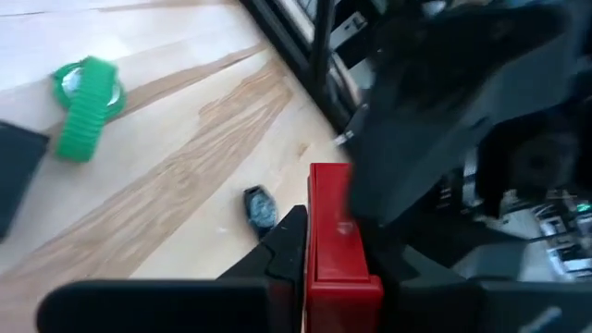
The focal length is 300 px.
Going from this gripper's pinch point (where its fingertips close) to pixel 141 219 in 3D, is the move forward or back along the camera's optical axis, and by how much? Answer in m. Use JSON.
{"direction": "forward", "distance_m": 0.100}

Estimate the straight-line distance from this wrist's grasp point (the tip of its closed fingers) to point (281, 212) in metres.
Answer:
0.20

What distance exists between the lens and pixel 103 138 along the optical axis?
212mm

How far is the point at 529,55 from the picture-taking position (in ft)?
0.27

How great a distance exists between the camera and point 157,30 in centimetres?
28.6

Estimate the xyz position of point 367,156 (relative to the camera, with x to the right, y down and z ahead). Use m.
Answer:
(0.019, -0.003, 0.080)

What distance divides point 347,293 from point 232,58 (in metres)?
0.33

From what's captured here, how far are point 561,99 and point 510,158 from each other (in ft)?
0.14

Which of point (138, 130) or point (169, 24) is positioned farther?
point (169, 24)

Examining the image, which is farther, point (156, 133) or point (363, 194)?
point (156, 133)

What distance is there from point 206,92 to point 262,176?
0.328 ft

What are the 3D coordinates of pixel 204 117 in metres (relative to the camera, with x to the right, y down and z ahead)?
(-0.086, -0.048, 0.286)

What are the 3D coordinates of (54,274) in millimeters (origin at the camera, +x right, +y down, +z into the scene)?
(-134, 59, 166)

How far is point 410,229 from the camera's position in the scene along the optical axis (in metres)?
0.12

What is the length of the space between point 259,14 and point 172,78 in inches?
7.73

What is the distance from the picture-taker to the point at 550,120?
0.12m

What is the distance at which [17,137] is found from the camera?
0.16 meters

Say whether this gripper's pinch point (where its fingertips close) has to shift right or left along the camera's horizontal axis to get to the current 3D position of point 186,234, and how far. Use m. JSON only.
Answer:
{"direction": "left", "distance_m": 0.093}

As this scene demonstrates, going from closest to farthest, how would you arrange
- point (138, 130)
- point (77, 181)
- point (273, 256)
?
point (273, 256) → point (77, 181) → point (138, 130)

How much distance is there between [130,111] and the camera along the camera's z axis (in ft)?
0.77

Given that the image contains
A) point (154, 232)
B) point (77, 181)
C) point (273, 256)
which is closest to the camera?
point (273, 256)

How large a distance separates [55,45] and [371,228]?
254 millimetres

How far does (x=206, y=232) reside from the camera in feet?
0.79

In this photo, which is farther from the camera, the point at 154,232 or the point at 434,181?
the point at 154,232

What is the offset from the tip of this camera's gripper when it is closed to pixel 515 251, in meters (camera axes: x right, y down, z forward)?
(0.077, 0.015, 0.009)

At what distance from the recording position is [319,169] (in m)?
0.11

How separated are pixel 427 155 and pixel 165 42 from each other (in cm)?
28.9
